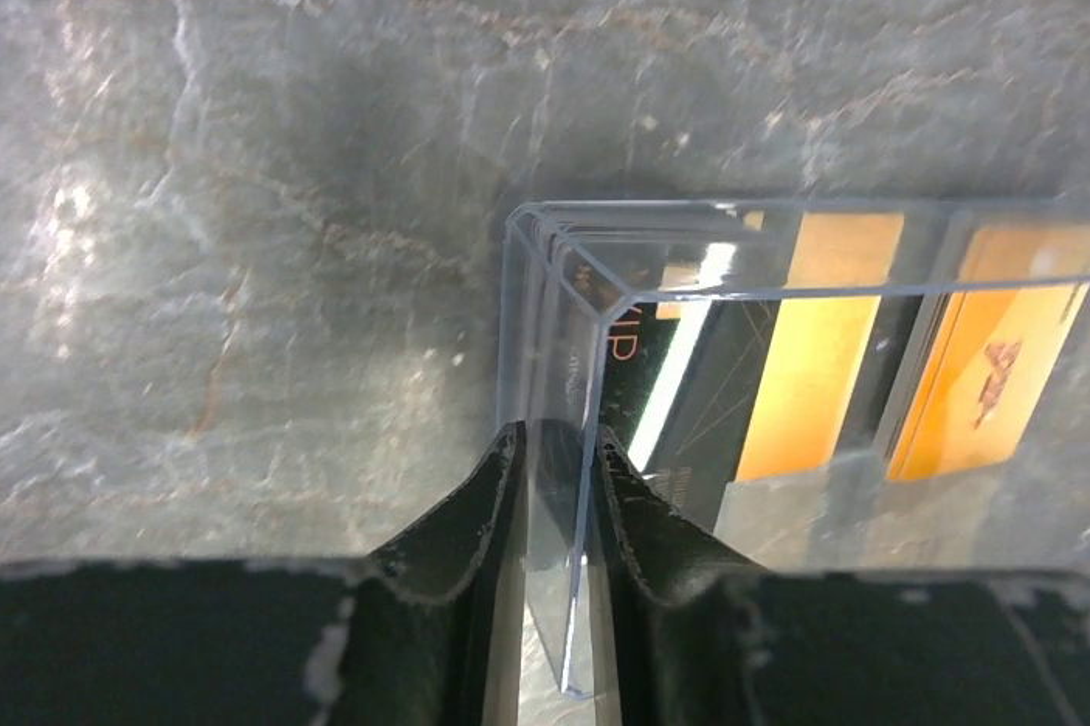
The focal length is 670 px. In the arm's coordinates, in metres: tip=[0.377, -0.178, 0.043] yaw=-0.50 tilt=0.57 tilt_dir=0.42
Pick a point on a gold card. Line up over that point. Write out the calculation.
Gold card: pixel (1002, 331)
Spot straight below the gripper: (531, 403)
Offset right in the image: about 0.178 m
Offset up in the image: about -0.011 m (as if seen from straight overhead; perspective puts the point's pixel above the landing spot)
Image right, in the arm's axes = (cos(yaw), sin(yaw)) = (cos(-0.50), sin(-0.50)) = (0.878, -0.479)
Image up, in the arm's axes = (-sin(yaw), cos(yaw)) = (0.479, 0.878)
Move = offset right * image right + offset up * image up = 0.178 * (0.878, -0.479) + (-0.011) * (0.479, 0.878) = (0.151, -0.095) m
Goal = tip + move = (0.377, -0.178) + (0.151, -0.095) = (0.528, -0.273) m
Length of the move = sqrt(0.151^2 + (-0.095)^2) = 0.178 m
Lined up before the move (within 0.02 m)? 0.178 >= 0.02, so no
